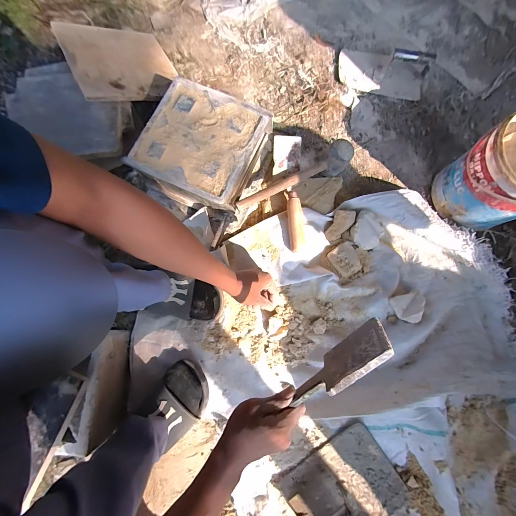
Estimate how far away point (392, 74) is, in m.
0.629
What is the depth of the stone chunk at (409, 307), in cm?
54.2
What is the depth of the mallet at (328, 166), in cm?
57.6
